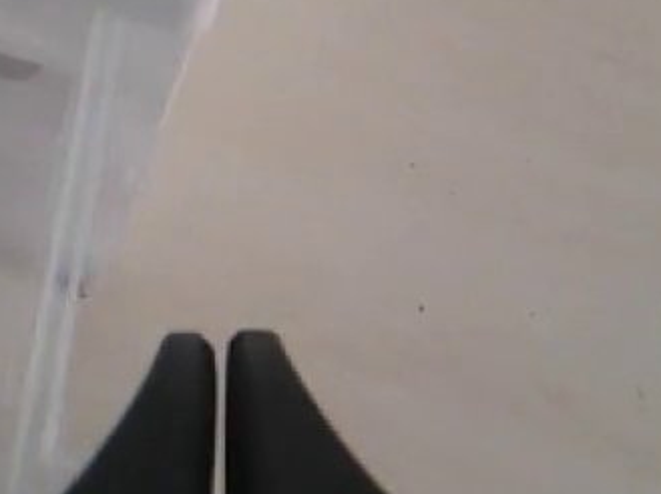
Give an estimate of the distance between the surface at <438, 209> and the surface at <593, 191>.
Roughly 0.079m.
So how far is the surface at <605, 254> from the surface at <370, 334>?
Roughly 0.122m.
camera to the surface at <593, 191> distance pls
Roughly 0.478m.
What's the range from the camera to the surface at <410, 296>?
Roughly 0.433m.
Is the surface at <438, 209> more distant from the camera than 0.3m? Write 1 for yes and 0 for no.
1
